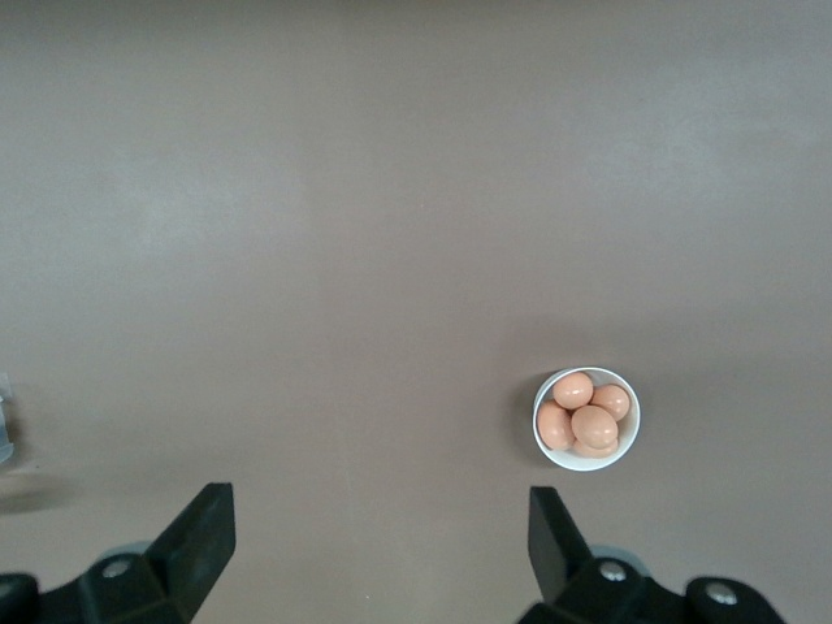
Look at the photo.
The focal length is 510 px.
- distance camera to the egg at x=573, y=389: 55.0 centimetres
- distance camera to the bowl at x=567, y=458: 56.4 centimetres
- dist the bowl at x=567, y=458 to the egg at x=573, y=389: 8.1 centimetres
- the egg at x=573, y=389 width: 4.3 centimetres
